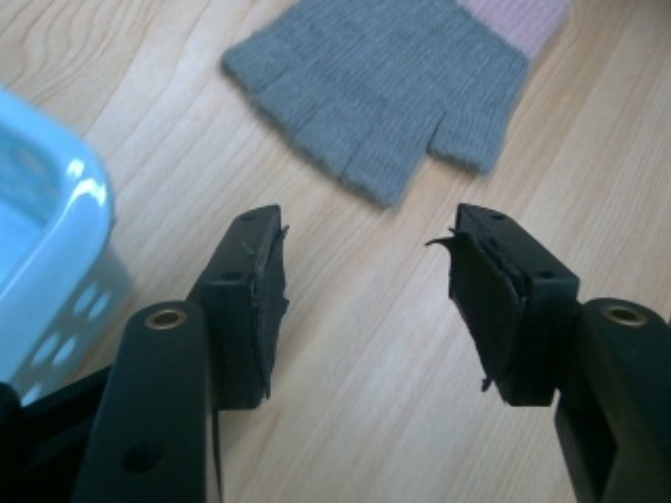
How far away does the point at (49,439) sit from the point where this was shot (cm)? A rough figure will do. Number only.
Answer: 6
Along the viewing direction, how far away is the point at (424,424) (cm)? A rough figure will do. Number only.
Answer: 16
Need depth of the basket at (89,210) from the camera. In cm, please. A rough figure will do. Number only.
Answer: 8
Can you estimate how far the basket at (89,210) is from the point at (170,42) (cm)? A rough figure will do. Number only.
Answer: 13
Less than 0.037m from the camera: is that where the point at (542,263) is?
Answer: no
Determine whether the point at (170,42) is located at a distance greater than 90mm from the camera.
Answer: yes
